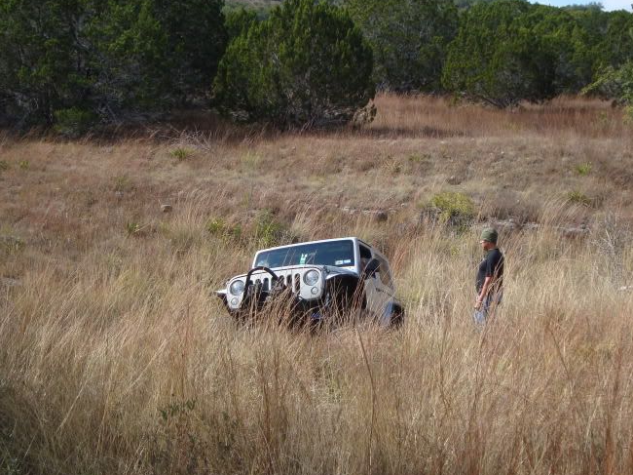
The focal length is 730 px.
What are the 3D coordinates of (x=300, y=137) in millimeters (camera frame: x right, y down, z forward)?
(-415, -2612, 19045)

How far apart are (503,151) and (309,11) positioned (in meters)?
7.38

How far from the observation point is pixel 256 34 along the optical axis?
2093 centimetres

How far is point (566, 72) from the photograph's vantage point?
29.2m

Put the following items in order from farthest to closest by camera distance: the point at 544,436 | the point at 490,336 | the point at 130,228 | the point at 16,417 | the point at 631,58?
the point at 631,58 → the point at 130,228 → the point at 490,336 → the point at 16,417 → the point at 544,436

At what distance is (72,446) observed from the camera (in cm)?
326

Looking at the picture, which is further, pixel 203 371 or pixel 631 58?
pixel 631 58

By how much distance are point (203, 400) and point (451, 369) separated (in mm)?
1240

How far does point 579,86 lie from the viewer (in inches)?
1175

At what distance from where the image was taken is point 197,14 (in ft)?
75.0

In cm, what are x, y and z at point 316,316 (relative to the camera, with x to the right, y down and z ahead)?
(0, 59, 540)

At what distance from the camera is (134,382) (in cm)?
374

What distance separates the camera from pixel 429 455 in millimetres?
2900

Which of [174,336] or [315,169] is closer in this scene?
[174,336]

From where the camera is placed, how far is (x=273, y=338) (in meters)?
4.11

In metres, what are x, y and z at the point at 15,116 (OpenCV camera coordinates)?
(-8.20, -3.29, 20.19)

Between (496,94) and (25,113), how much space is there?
595 inches

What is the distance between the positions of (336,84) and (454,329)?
16.1 meters

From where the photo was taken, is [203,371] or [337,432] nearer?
[337,432]

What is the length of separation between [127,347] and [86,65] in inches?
672

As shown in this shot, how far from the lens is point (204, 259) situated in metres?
9.95

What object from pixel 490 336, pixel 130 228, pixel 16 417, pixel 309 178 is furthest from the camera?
pixel 309 178

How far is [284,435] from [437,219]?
9.94 m
